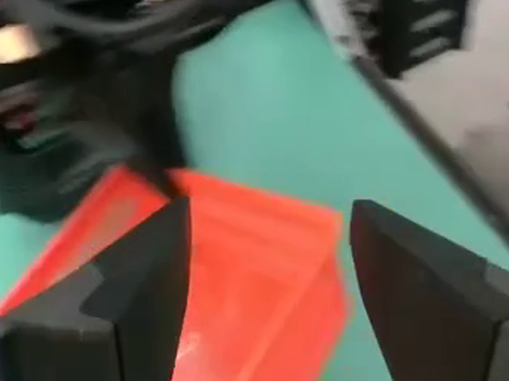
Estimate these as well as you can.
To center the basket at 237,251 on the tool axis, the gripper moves 0.6 centimeters to the left and 6.9 centimeters down.
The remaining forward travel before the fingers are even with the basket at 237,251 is 9.2 centimeters.
